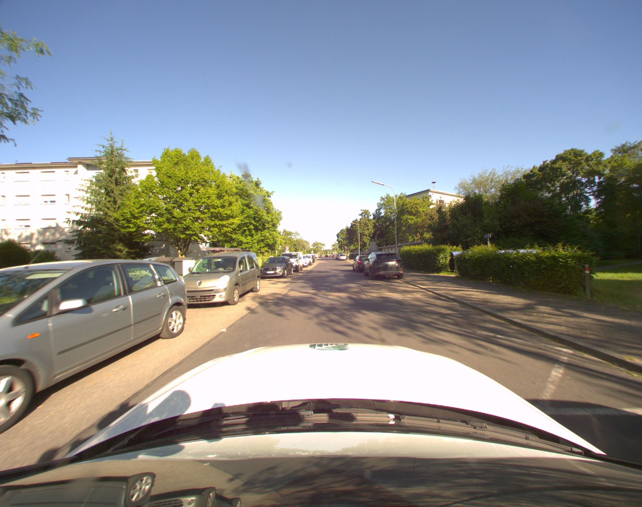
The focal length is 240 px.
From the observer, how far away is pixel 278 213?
31.1 metres

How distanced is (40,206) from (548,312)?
43493 millimetres

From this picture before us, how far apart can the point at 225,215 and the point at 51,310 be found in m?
18.0

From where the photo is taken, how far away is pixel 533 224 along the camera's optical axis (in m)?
18.5

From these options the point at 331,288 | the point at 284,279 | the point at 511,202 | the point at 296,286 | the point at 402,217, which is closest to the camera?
the point at 331,288

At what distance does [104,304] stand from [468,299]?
348 inches

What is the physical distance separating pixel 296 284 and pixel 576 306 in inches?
415

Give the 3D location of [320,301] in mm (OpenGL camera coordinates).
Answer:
(-168, -1618, -7944)

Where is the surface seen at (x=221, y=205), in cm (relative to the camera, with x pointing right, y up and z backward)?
(-829, 364, -1917)

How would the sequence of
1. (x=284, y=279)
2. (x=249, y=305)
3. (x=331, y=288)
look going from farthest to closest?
(x=284, y=279), (x=331, y=288), (x=249, y=305)

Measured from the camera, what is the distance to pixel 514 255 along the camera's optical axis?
9415 millimetres

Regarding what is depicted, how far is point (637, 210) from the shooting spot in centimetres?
3590

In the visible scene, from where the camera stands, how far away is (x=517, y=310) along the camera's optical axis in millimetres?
6035

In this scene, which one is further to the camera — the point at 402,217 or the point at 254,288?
the point at 402,217

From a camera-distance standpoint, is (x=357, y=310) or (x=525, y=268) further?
(x=525, y=268)

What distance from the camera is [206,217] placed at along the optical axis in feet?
61.8

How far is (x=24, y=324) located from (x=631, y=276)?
1784 cm

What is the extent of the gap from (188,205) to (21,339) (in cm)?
1741

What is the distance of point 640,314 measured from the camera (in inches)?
204

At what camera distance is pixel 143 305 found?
3.97 metres

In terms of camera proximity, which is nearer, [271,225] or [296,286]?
[296,286]

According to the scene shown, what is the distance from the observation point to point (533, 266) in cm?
826

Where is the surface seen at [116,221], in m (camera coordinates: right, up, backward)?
(-18.41, 2.62, -21.18)
